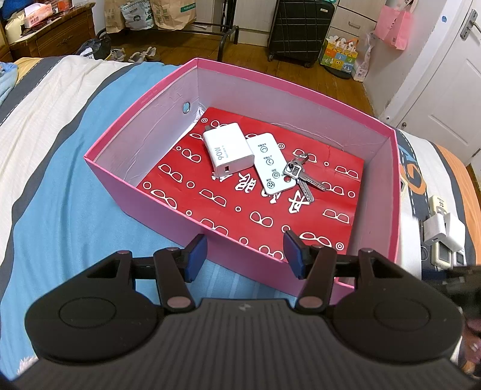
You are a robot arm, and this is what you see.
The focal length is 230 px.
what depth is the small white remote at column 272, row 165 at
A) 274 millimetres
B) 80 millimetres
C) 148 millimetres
A
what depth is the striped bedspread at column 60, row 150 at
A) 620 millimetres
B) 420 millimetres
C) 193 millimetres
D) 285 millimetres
D
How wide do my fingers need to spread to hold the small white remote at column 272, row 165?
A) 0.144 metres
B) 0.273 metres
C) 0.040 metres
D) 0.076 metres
C
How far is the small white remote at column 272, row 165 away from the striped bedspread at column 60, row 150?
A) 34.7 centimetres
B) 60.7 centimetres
A
